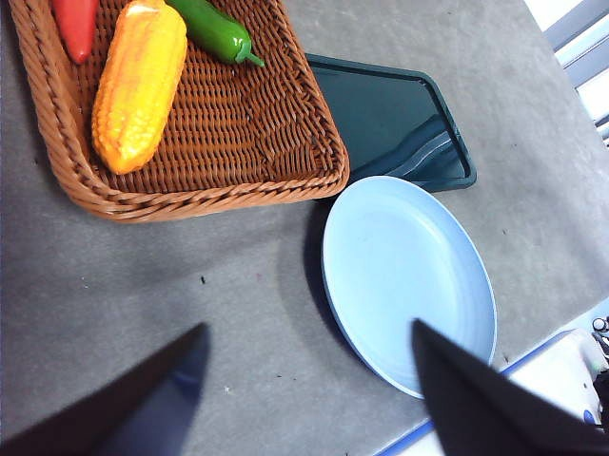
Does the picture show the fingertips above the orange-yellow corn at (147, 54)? no
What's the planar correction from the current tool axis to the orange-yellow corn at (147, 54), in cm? 10.3 cm to the left; 7.8 cm up
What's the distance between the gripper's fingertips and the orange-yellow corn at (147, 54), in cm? 22.4 cm
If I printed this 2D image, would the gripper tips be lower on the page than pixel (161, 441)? no
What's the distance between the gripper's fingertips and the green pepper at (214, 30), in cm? 29.2 cm
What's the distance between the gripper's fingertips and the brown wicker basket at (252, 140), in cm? 25.6 cm
